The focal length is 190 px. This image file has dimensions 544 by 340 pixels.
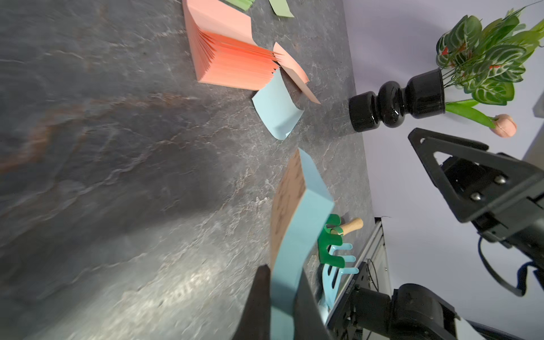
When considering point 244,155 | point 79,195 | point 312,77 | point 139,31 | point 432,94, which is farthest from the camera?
point 432,94

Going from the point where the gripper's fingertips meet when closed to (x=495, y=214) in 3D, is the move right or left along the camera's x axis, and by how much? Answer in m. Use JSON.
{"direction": "right", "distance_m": 0.178}

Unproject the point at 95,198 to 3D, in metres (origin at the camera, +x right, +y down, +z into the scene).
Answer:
(-0.105, 0.017, 0.112)

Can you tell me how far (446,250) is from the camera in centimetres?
54.2

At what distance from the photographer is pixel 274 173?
0.236m

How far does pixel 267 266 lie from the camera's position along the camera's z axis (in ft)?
0.304

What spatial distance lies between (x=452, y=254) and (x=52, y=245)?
0.777 meters

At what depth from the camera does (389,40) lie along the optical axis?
0.516 m

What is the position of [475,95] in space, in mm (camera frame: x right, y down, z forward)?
(361, -121, 342)

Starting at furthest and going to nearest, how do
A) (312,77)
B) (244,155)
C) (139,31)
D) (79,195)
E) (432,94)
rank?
(432,94), (312,77), (244,155), (139,31), (79,195)

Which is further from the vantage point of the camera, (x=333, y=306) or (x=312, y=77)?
(x=312, y=77)

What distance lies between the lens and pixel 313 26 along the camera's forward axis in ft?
1.205

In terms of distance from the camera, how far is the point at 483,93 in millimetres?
334

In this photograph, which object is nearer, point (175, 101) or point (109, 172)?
point (109, 172)

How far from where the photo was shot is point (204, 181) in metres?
0.165

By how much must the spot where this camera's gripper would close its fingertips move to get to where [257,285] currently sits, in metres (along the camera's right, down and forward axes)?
(-0.007, -0.005, -0.017)

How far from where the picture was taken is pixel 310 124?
0.318 m

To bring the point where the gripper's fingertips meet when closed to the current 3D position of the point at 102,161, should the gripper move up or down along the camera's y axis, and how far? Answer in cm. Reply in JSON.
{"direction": "up", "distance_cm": 5.4}

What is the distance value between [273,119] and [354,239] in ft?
1.049

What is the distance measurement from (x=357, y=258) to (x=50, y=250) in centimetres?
47.2

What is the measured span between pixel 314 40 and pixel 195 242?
37.9cm

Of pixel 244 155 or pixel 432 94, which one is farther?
pixel 432 94

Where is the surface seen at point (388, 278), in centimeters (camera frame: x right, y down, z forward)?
(36.3, 33.2, 60.8)

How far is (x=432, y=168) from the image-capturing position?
17.4 centimetres

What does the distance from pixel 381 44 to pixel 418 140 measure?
479 mm

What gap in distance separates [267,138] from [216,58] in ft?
0.332

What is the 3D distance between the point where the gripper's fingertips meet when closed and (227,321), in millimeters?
114
